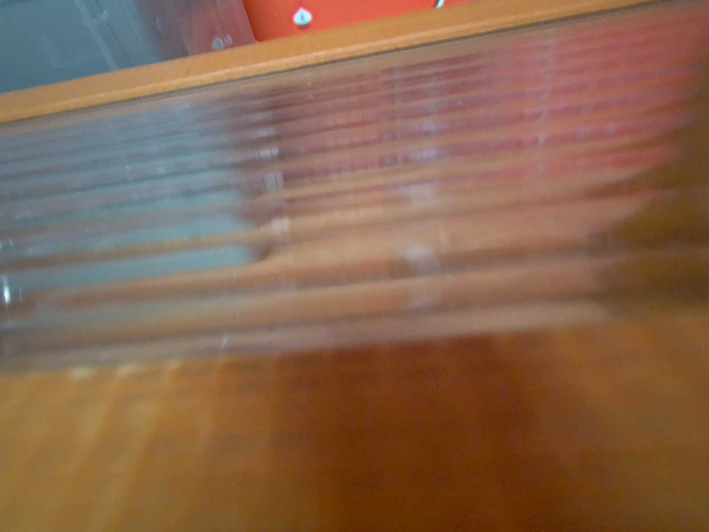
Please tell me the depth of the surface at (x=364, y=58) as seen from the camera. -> 10.7 cm.
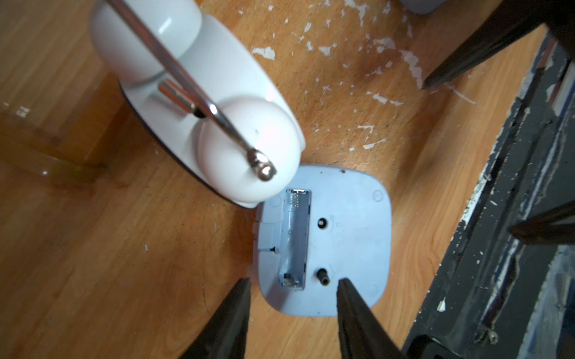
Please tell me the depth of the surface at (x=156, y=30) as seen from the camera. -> 6.0 cm.
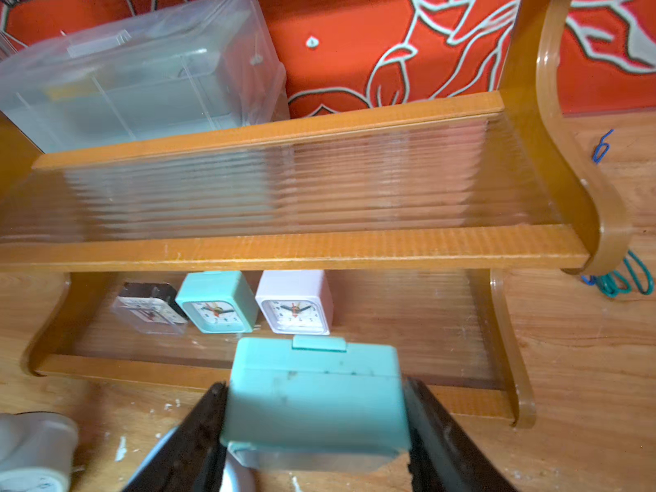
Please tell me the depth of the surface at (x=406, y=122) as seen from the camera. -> 22.1 cm.
